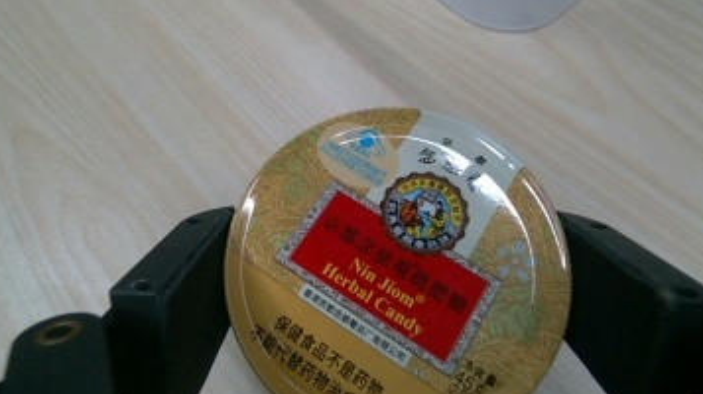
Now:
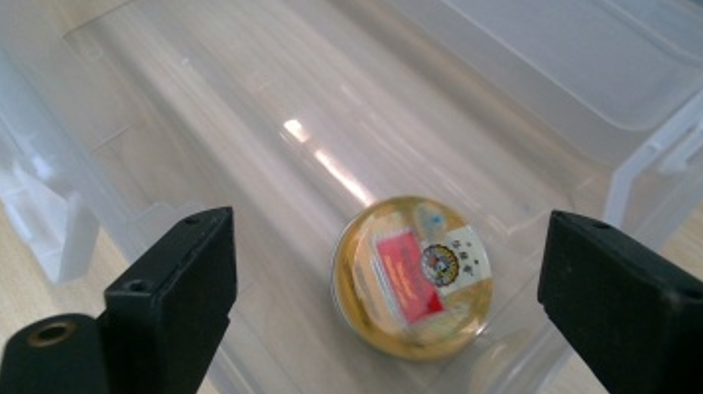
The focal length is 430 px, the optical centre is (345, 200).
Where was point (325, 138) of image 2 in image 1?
out of view
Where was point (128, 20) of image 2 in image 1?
out of view
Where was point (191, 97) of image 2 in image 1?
out of view
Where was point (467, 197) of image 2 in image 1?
out of view
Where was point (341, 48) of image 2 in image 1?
out of view
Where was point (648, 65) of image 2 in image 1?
out of view
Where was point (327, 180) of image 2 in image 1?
out of view
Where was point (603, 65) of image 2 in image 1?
out of view
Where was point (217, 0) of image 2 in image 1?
out of view
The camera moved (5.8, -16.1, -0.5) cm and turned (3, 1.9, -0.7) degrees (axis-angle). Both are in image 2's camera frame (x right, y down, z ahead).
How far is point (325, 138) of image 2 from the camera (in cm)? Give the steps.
In image 1: out of view, so can't triangulate
Estimated depth ≈ 25.0 cm
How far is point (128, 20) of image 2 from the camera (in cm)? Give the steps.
In image 1: out of view, so can't triangulate
Estimated depth ≈ 28.7 cm
